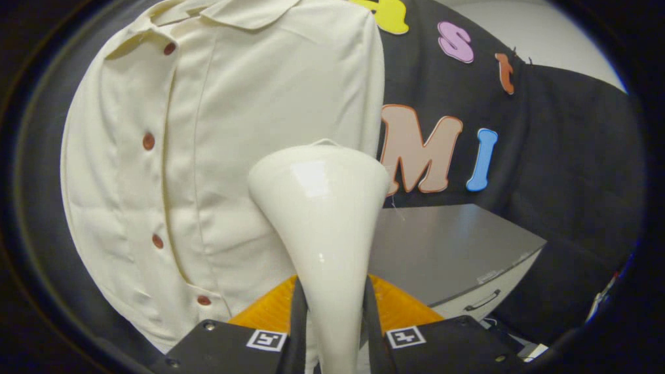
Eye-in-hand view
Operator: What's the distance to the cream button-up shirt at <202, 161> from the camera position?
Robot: The cream button-up shirt at <202, 161> sits about 147 millimeters away.
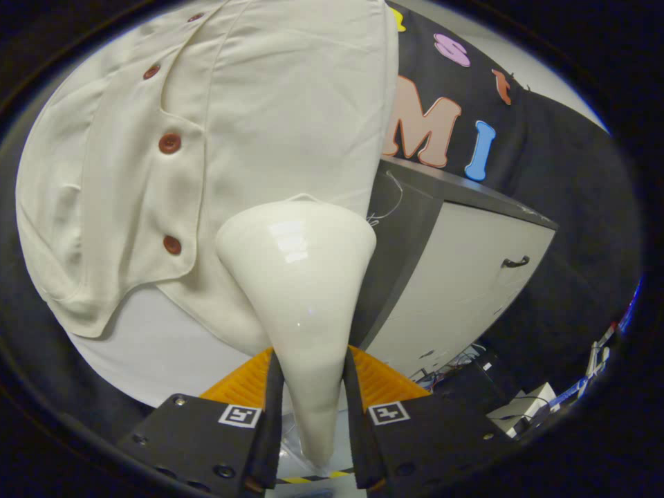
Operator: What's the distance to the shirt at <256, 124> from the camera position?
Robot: The shirt at <256, 124> sits about 121 millimeters away.
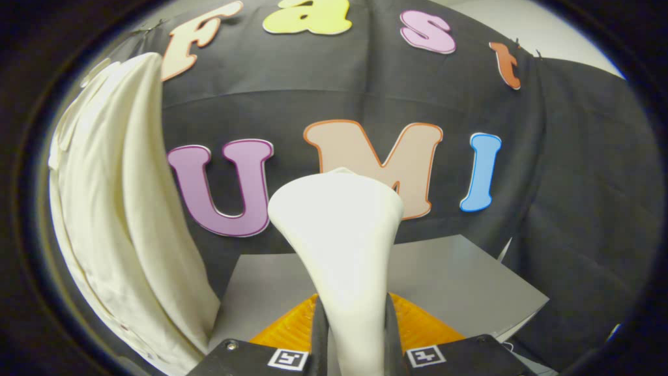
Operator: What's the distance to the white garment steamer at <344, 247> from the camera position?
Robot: The white garment steamer at <344, 247> sits about 127 millimeters away.
